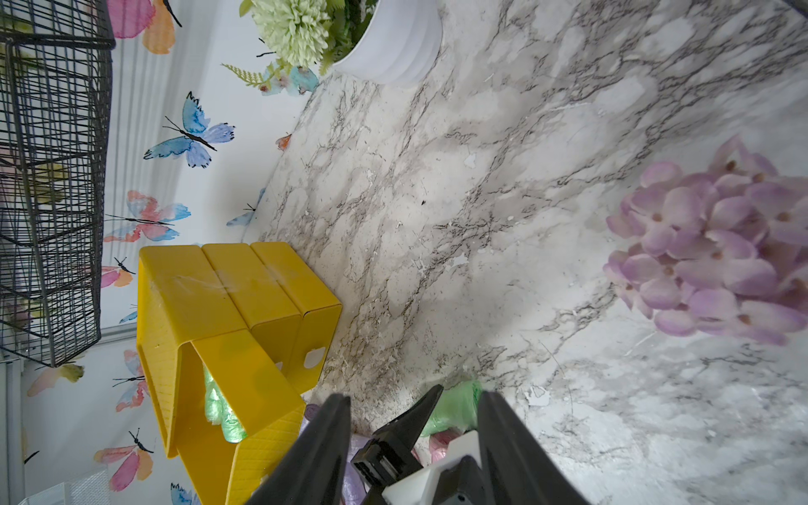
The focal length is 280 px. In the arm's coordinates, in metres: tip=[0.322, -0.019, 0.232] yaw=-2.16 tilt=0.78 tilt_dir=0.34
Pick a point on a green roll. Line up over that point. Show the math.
Green roll: at (455, 409)
Where the gripper would land: (554, 301)
Gap right in the image ≈ -0.105 m
Gap up in the image ≈ -0.136 m
Image right, in the arm's axes = (cos(yaw), sin(yaw)) = (cos(-2.16), sin(-2.16)) = (-0.556, -0.831)
Image up, in the arm's axes = (-sin(yaw), cos(yaw)) = (0.831, -0.556)
Move = gap right · image right + gap up · image up = -0.105 · (-0.556, -0.831) + (-0.136) · (0.831, -0.556) = (-0.055, 0.163) m
New position = tip + move = (0.322, -0.019) + (-0.055, 0.163) = (0.267, 0.144) m
Distance to move = √((-0.055)² + 0.163²) = 0.172 m
Already lined up (within 0.02 m)? 0.172 ≥ 0.02, so no
